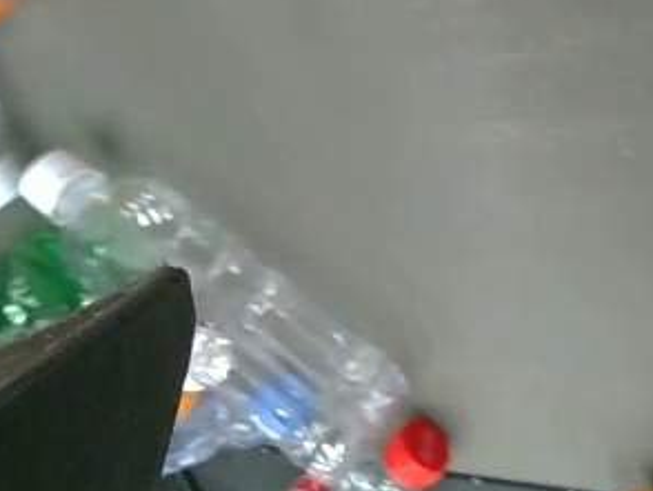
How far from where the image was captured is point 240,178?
42.3 cm

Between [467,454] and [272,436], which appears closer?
[467,454]

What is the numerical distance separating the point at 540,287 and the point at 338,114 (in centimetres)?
11.0

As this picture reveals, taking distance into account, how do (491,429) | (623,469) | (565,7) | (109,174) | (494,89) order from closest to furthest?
(565,7), (494,89), (623,469), (491,429), (109,174)

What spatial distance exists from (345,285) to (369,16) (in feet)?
0.459

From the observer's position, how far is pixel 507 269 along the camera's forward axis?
35.5 cm

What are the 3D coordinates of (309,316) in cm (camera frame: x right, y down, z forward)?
(-0.7, 3.4, 43.9)

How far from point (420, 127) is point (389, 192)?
0.039 m

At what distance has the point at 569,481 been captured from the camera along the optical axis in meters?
0.400

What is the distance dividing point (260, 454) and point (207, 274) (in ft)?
0.483

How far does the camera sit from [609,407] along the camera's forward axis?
14.26 inches

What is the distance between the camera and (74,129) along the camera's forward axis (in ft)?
1.573

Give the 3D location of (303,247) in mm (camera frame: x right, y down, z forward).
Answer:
(-10, 1, 423)

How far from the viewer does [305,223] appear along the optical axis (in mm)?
412

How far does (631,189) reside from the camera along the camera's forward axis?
30.0cm

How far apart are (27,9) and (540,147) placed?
275 millimetres

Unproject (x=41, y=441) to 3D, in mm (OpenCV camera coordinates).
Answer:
(-31, 21, 104)

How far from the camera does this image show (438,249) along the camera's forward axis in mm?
373

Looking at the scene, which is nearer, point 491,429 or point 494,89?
point 494,89

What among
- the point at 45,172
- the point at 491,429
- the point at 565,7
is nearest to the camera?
the point at 565,7

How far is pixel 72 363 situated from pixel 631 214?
241mm

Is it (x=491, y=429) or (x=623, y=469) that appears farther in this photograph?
(x=491, y=429)

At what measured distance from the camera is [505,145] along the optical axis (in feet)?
1.061
